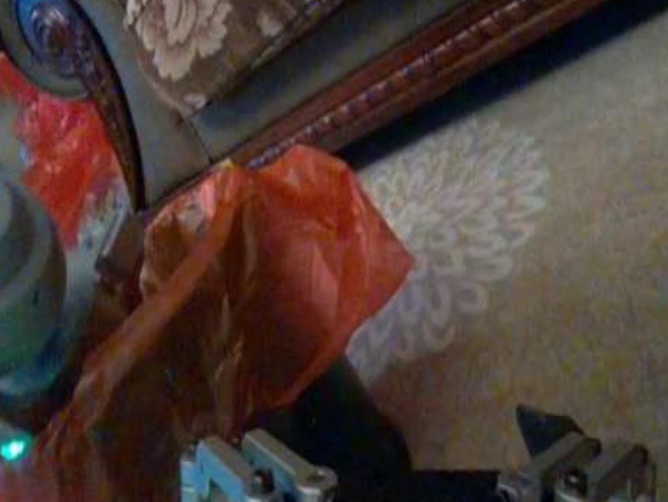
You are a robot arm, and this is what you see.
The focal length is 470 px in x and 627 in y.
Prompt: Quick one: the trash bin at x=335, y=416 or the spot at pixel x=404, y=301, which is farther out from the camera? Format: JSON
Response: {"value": "spot at pixel x=404, y=301"}

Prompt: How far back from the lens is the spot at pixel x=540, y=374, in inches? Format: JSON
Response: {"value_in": 16.9}

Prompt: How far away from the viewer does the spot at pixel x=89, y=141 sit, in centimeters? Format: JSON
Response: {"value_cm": 116.5}

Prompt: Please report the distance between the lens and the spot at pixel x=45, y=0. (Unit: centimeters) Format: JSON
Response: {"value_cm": 92.4}

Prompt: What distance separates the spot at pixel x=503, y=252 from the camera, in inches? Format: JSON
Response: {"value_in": 22.3}

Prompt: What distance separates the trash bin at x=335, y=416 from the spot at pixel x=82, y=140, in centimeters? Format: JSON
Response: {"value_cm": 102.2}

